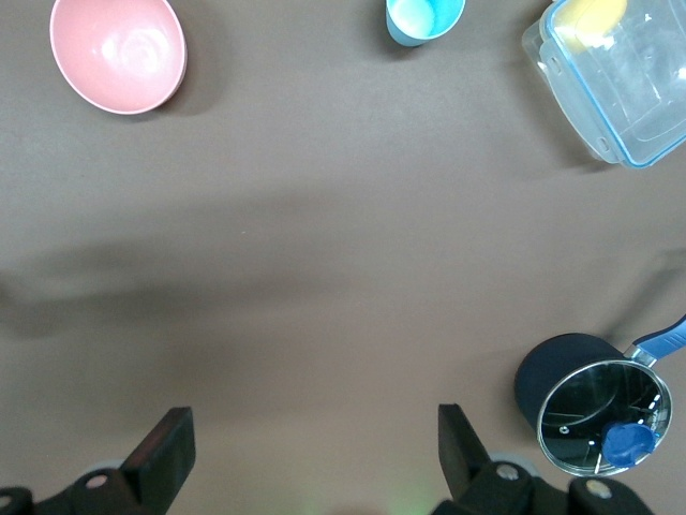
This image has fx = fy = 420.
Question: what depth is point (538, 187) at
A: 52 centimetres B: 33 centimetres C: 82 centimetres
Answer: A

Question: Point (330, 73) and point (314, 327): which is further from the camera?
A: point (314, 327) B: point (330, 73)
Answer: A

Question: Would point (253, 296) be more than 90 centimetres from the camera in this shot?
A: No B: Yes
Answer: A

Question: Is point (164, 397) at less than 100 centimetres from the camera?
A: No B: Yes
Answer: B

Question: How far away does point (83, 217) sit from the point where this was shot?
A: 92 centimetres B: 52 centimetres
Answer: B

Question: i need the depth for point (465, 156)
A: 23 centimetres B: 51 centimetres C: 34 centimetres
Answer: B

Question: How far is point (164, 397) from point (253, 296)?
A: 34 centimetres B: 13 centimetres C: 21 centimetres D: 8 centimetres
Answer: C

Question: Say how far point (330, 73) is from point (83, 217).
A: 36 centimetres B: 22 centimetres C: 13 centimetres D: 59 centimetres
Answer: A

